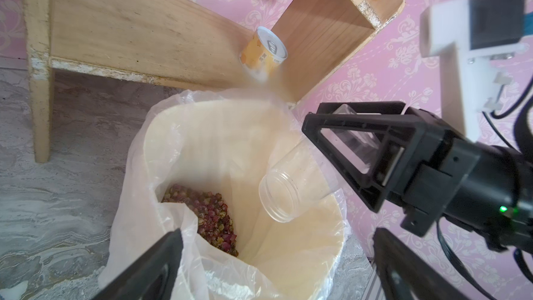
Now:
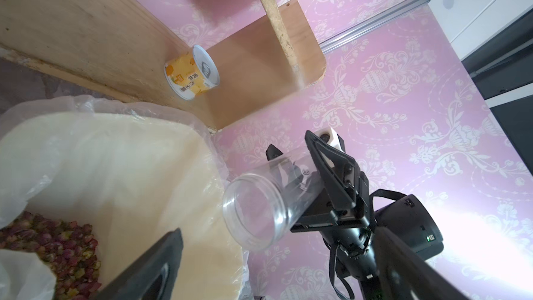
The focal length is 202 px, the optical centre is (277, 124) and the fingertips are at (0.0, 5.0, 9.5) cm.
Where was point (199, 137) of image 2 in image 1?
[278, 110]
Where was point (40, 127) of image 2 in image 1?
[165, 118]
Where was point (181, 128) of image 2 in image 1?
[261, 104]
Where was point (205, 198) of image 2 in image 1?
[296, 163]
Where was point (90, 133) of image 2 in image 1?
[197, 119]
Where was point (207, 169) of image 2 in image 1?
[291, 137]
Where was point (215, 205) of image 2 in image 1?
[305, 168]
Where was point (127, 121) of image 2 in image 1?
[218, 105]
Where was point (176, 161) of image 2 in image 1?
[265, 134]
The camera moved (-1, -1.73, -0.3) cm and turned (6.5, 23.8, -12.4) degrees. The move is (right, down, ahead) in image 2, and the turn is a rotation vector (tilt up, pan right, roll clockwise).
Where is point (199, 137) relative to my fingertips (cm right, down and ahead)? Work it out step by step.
Match in image 1: (278, 110)
Lens distortion: small, but non-square pixels can throw off triangulation
Depth by eye ≈ 27.4 cm
Right of the camera = (x - centre x) × depth / focal length = (199 - 277) × 27.4 / 202 = -10.6 cm
Down from the camera = (y - centre y) × depth / focal length = (137 - 124) × 27.4 / 202 = 1.8 cm
Offset = (right, down, depth) - fingertips = (-10.6, 1.8, 27.4) - (0.0, 5.0, 9.5) = (-10.6, -3.2, 17.9) cm
Between the fingers? no
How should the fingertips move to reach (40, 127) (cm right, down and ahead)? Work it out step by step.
Match in image 1: (165, 118)
Lens distortion: small
With the camera's turn undone = (165, 118) rotated by (-6.5, -23.8, 12.4) degrees = (17, 97)
Shift in y = 97 - 127 = -30 px
Pixels from centre = 97 - 124 = -27 px
Depth = (focal length × move down - pixels from centre × move ahead) / shift = (202 × (-1.73) - (-27) × (-0.3)) / (-30) = (-349.46 - 8.1) / (-30) = -357.56 / (-30) = 11.9 cm
Right of the camera = (x - centre x) × depth / focal length = (40 - 277) × 11.9 / 202 = -14.0 cm
Down from the camera = (y - centre y) × depth / focal length = (127 - 124) × 11.9 / 202 = 0.2 cm
Offset = (right, down, depth) - fingertips = (-14.0, 0.2, 11.9) - (0.0, 5.0, 9.5) = (-14.0, -4.8, 2.4) cm
Between the fingers? no
